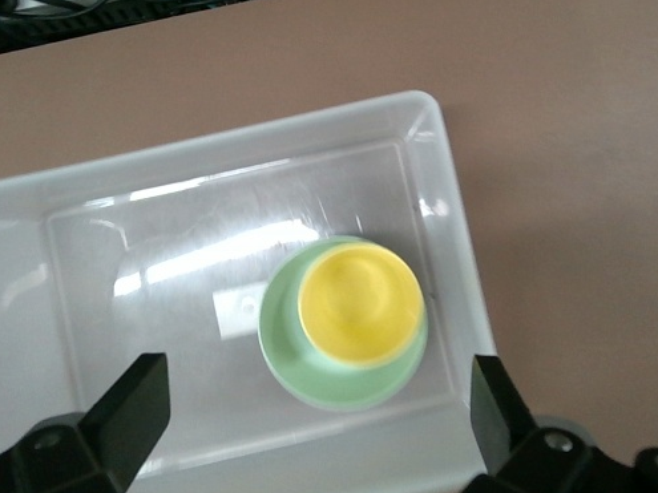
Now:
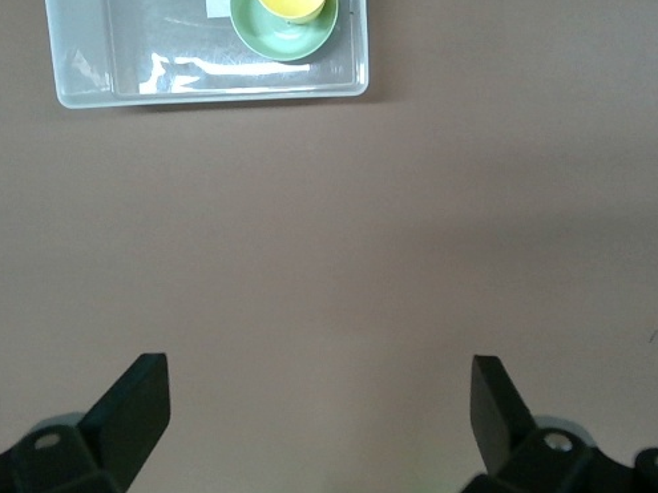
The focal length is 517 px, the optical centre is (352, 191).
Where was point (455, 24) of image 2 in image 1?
[584, 292]
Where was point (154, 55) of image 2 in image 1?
hidden
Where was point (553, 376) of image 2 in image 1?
out of view
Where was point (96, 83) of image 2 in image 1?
hidden
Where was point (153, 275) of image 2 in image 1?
out of view
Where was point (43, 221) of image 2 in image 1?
out of view
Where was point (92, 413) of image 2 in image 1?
on the gripper
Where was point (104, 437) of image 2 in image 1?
on the gripper
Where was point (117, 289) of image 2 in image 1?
out of view
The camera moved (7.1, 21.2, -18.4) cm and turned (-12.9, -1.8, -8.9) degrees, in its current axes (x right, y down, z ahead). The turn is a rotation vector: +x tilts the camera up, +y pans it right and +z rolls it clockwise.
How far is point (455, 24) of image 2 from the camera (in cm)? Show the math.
Same point in image 1: (584, 292)
Lens distortion: small
Without the rotation = (584, 292) rotated by (12.9, 1.8, 8.9) degrees = (588, 211)
Shift in y = 211 - 24 = 187 px
Pixels from centre = 211 - 191 = 20 px
Depth = (focal length · move down - pixels from centre · move ahead) / shift = (517 · 21.2 - 20 · (-18.4)) / 187 = (10960.4 - (-368)) / 187 = 11328.4 / 187 = 60.6 cm
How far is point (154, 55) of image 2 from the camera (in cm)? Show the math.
Same point in image 1: hidden, so can't triangulate
Estimated depth ≈ 61.2 cm
